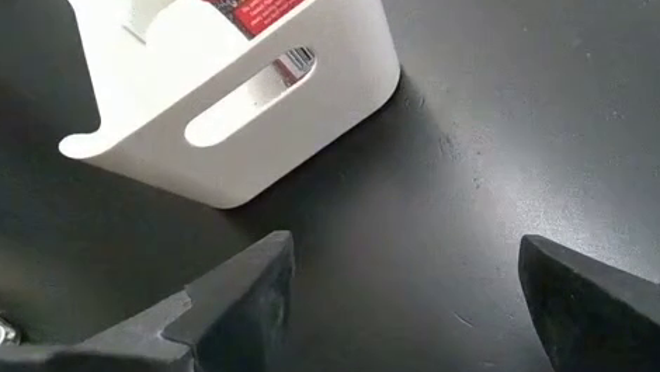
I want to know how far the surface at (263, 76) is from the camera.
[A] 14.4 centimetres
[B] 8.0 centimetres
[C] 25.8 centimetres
C
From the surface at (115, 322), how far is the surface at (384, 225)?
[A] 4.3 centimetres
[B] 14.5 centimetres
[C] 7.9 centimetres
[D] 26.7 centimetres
B
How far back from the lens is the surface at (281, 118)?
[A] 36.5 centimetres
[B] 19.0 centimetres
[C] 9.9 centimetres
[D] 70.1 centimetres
B
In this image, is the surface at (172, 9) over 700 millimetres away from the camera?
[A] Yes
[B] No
B
